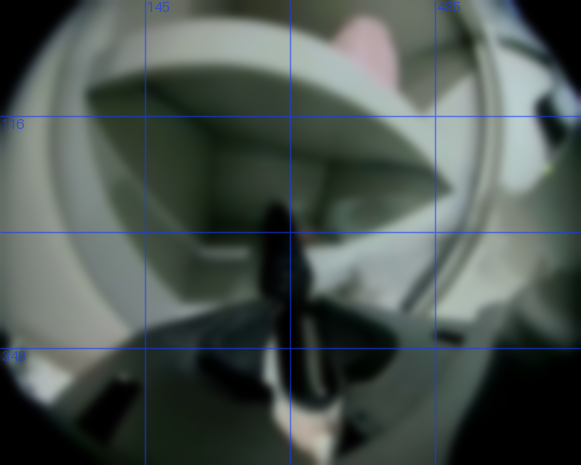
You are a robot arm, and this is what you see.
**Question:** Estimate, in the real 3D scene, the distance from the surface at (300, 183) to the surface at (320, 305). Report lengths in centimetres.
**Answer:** 32.6 cm

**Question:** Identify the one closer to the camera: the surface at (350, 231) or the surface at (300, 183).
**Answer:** the surface at (350, 231)

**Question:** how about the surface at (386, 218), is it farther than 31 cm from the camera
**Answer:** nope

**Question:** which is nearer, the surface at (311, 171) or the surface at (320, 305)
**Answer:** the surface at (320, 305)

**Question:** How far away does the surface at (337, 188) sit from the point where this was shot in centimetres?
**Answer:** 32.7 cm

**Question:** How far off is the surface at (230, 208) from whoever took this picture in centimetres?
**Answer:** 34.0 cm

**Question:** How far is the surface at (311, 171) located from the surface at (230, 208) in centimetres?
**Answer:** 23.9 cm

